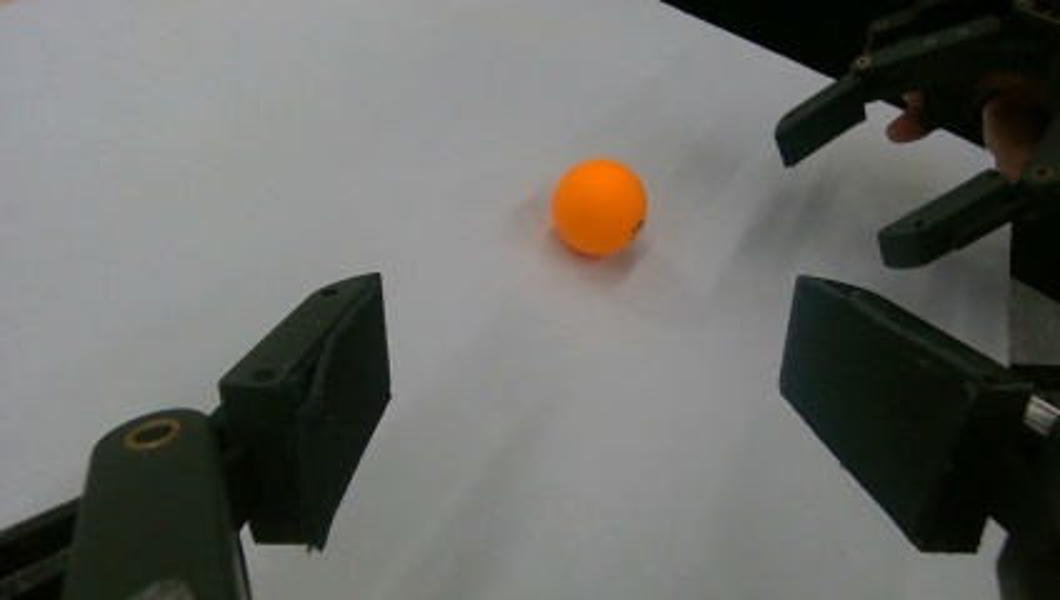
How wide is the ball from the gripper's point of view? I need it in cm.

3.9 centimetres.

